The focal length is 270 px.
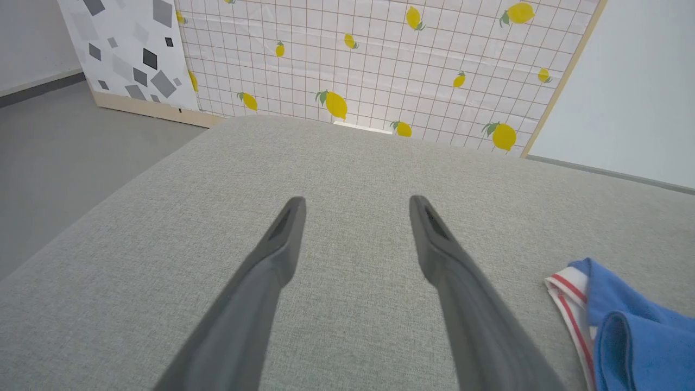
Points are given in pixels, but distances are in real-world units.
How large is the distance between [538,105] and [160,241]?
3.094ft

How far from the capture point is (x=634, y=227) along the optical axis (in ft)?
0.941

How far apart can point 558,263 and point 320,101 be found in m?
0.798

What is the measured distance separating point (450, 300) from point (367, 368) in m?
0.126

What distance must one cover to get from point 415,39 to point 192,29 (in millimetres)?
694

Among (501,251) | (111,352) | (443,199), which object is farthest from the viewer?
(443,199)

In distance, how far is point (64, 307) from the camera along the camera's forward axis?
18.3 centimetres

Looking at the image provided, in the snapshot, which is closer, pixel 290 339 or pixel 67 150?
pixel 290 339

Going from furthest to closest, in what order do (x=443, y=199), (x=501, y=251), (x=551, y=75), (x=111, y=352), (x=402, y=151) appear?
(x=551, y=75) > (x=402, y=151) > (x=443, y=199) > (x=501, y=251) > (x=111, y=352)

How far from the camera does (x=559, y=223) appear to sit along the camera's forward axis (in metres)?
0.280

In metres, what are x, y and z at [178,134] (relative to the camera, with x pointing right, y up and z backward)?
(-0.652, 0.198, -1.022)

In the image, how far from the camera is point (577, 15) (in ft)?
2.062

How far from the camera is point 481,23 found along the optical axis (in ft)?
2.240

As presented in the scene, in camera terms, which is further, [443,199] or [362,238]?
[443,199]

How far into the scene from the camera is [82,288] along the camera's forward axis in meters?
0.195

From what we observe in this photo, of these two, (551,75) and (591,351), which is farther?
(551,75)

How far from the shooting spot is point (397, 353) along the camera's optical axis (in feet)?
0.563

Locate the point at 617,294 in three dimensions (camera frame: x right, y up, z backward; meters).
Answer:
(0.203, -0.082, -0.190)

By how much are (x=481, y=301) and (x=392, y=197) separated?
0.752ft

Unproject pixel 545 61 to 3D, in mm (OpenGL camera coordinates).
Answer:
(535, 335, -700)

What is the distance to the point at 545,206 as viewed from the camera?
0.304 meters

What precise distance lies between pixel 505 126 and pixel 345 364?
0.869 metres

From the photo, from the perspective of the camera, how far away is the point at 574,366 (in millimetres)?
172
